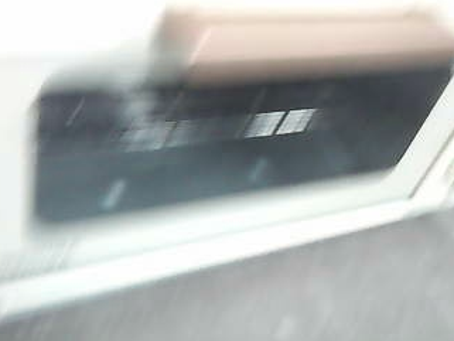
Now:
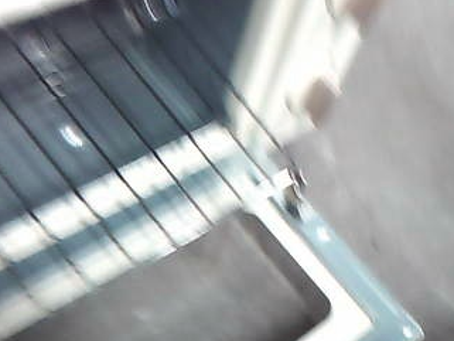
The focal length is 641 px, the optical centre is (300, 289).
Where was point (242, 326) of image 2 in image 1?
out of view
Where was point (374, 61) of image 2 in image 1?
out of view
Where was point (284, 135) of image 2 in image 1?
[431, 207]
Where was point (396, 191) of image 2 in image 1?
out of view
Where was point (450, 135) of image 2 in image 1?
out of view
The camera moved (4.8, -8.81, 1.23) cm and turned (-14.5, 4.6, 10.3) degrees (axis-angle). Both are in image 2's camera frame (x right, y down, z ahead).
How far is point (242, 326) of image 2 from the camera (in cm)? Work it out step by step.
Match in image 1: out of view, so can't triangulate
Depth by eye ≈ 40.9 cm
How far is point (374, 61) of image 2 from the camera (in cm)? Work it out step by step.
Match in image 1: out of view, so can't triangulate
Depth by eye ≈ 55.6 cm
